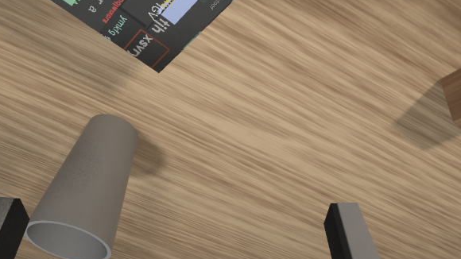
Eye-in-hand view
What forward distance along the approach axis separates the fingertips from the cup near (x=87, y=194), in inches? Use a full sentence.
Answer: Counting only the direction the gripper points, the cup near (x=87, y=194) is ahead of the jaw tips by 4 in.
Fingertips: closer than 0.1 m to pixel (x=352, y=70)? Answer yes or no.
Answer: No
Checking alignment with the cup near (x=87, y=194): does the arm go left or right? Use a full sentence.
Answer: From the hand's current position, the cup near (x=87, y=194) is to the left.
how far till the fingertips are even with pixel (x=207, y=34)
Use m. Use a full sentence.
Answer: The forward distance from the fingertips along the approach axis to pixel (x=207, y=34) is 0.17 m.
